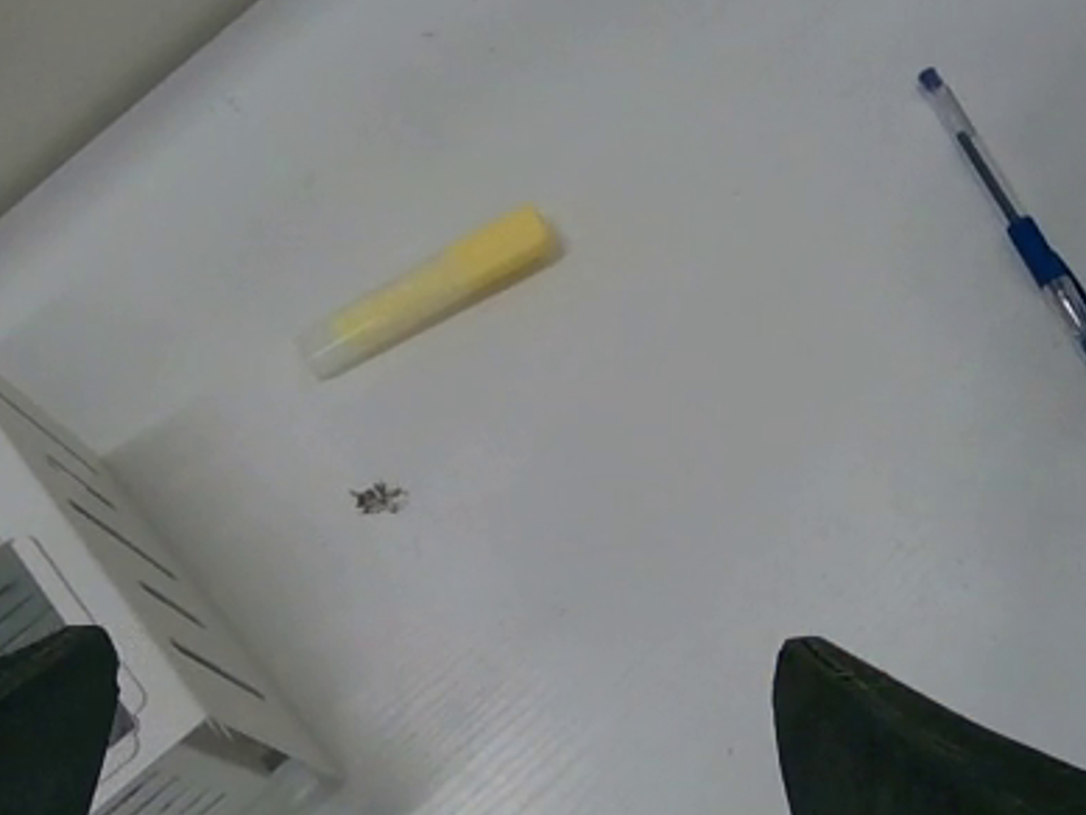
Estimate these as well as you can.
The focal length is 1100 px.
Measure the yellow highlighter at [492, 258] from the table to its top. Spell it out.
Sixteen millimetres
